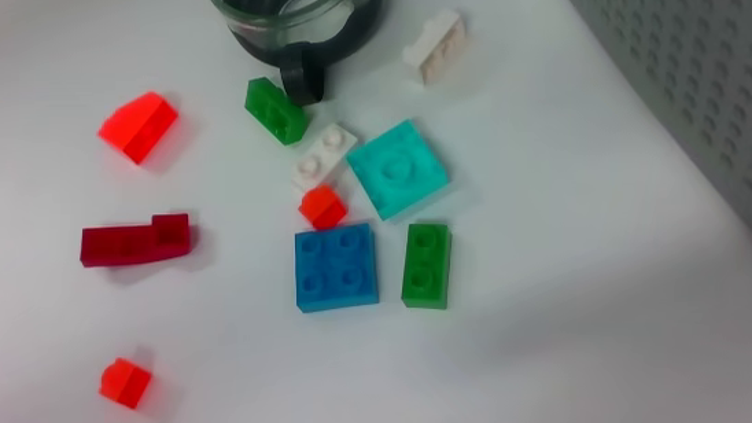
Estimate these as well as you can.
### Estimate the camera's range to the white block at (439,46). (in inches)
14.2in.

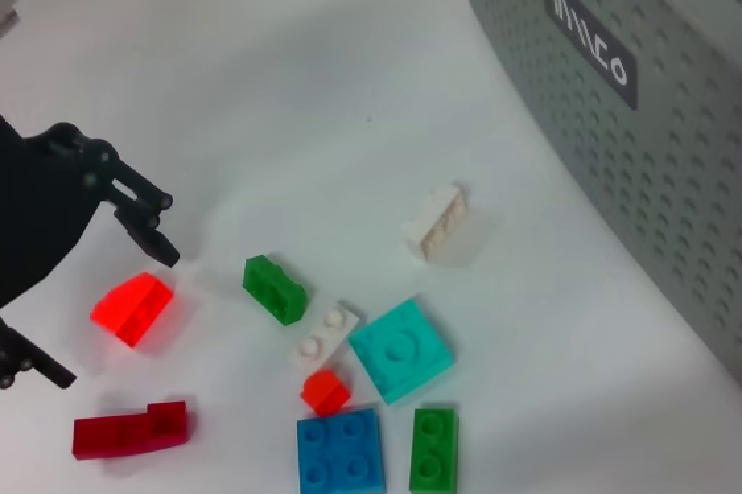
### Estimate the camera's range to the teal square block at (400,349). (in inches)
12.5in.

